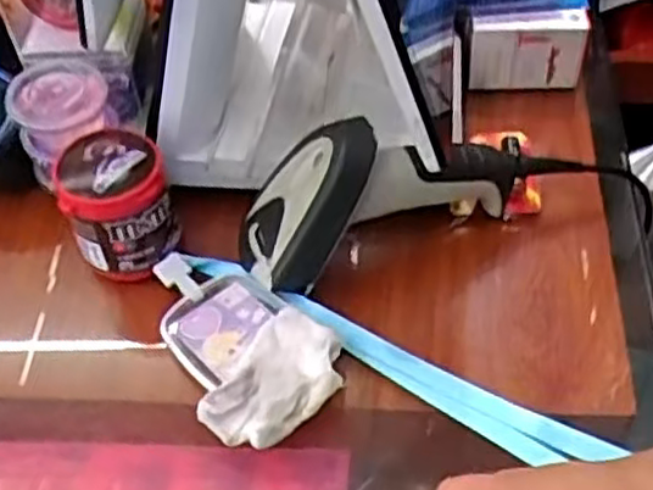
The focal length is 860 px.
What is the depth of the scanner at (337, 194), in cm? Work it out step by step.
Opposite edges: (241, 260), (508, 155)
Actual span ~ 18.3 cm
Span in pixels = sqrt((508 - 241)**2 + (260 - 155)**2) = 287 px
Distance from the camera = focal length * actual span / span in pixels = 860 * 18.3 / 287 = 54.8 cm
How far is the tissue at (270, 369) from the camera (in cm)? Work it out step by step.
Opposite edges: (329, 328), (223, 444)
Actual span ~ 9.0 cm
Span in pixels = sqrt((329 - 223)**2 + (444 - 328)**2) = 157 px
Distance from the camera = focal length * actual span / span in pixels = 860 * 9.0 / 157 = 49.3 cm
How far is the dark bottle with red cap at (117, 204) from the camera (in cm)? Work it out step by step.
Opposite edges: (98, 130), (135, 282)
Actual span ~ 9.9 cm
Span in pixels = sqrt((135 - 98)**2 + (282 - 130)**2) = 156 px
Distance from the camera = focal length * actual span / span in pixels = 860 * 9.9 / 156 = 54.6 cm
